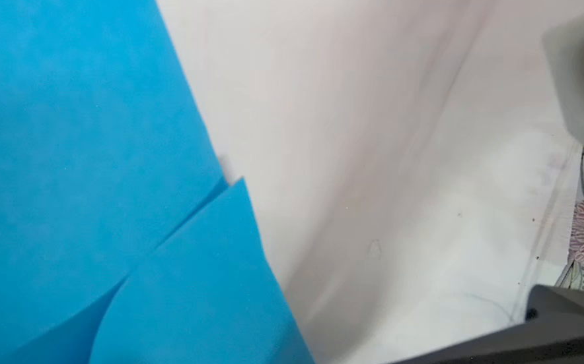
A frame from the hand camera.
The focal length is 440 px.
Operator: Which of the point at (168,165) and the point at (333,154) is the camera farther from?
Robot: the point at (333,154)
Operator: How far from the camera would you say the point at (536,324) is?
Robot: approx. 13.7 centimetres
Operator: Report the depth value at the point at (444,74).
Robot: approx. 20.9 centimetres
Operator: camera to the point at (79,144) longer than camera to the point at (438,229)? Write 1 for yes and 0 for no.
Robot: 0
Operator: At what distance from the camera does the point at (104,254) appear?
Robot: approx. 7.7 centimetres
